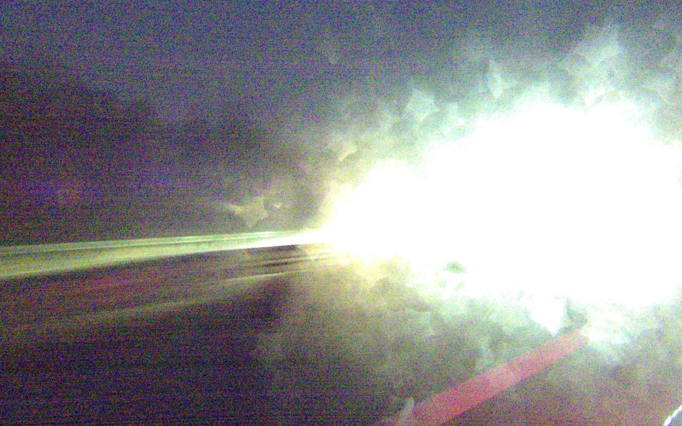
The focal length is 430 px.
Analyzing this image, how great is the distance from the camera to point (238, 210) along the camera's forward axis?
107ft

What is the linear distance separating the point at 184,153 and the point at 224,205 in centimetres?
589

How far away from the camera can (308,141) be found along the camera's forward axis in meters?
48.9

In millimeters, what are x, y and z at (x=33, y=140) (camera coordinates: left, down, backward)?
(15981, -3635, -22181)

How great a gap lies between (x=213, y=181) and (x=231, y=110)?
17.5 ft

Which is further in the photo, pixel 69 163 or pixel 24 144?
pixel 69 163

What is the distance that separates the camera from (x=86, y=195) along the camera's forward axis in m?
26.7

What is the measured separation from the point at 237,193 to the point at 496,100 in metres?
34.4

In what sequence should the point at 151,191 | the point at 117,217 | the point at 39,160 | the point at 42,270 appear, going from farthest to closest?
the point at 151,191, the point at 117,217, the point at 39,160, the point at 42,270

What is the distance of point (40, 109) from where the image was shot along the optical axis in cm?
2280

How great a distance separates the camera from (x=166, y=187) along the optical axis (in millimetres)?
29983

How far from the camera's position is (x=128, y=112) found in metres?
31.0

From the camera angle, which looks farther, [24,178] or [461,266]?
[24,178]

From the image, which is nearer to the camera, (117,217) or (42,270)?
(42,270)

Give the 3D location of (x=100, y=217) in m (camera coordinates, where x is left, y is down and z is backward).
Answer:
(15.13, 0.26, -27.11)

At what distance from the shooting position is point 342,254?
282 inches

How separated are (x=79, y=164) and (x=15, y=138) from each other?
139 inches

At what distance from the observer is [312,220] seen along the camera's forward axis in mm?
39489

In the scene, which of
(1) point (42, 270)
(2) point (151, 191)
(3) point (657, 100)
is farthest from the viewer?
(2) point (151, 191)

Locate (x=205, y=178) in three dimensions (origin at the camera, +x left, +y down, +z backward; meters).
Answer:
(10.45, -2.53, -33.19)

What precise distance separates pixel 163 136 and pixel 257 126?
7.86 metres

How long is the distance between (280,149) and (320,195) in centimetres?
639

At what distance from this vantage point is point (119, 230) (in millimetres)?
25072
